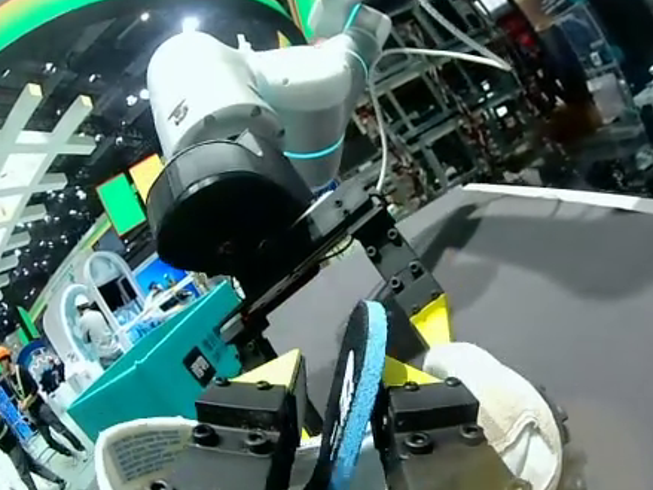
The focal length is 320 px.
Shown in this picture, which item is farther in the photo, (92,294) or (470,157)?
(92,294)

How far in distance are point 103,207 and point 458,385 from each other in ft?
25.180

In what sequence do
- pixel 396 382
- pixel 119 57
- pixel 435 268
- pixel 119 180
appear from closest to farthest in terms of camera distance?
pixel 396 382 → pixel 435 268 → pixel 119 57 → pixel 119 180

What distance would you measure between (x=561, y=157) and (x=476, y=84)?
1011 millimetres

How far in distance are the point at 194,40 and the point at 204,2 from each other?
16.935ft

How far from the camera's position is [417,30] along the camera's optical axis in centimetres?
189.5

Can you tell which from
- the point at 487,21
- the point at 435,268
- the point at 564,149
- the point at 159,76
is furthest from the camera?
the point at 564,149

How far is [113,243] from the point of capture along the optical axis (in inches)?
232.05

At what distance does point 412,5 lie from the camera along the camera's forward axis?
5.999ft

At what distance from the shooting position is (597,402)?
119 mm

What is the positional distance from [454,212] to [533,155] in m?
2.543

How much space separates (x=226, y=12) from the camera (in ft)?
13.045

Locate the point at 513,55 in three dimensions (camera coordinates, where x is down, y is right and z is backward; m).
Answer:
(-1.561, 1.509, -1.904)

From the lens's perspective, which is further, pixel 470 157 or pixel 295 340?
pixel 470 157

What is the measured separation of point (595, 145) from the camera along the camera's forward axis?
6.607 ft

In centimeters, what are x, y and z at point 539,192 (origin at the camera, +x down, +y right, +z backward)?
(-9.1, 37.1, -45.6)

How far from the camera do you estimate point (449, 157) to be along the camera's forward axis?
224.6 cm

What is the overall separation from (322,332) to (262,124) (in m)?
0.363

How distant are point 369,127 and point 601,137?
2.368m

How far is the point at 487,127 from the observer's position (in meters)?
2.167

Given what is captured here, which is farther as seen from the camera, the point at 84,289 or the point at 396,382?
the point at 84,289

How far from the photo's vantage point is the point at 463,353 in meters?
0.096

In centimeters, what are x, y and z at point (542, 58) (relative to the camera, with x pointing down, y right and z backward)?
(-222.3, 251.7, -259.7)
